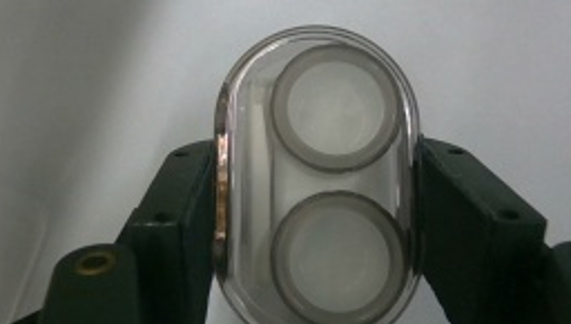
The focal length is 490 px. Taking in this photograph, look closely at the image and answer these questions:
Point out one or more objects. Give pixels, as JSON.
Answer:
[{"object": "clear oval case", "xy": [317, 188]}]

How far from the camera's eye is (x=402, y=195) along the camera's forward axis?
0.09 metres

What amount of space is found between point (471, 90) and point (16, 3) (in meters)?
0.14

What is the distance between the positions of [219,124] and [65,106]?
7.5 cm

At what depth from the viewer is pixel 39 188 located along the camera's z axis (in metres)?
0.13

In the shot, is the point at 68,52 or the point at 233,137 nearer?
the point at 233,137

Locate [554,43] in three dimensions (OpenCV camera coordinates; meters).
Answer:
(0.076, -0.033, 0.137)

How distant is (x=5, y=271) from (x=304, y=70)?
4.04 inches

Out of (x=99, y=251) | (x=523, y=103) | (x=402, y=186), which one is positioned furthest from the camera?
(x=523, y=103)

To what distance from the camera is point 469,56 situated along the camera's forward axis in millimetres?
137

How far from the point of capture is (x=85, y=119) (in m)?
0.14

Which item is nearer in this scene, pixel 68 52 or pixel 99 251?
pixel 99 251

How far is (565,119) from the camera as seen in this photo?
0.13m

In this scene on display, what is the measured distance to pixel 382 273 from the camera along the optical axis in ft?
0.28

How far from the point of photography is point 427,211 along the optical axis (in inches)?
3.49

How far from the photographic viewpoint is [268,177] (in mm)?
83

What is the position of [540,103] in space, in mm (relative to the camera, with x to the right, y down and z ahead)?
(70, -16, 134)

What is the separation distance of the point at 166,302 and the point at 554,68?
121 millimetres
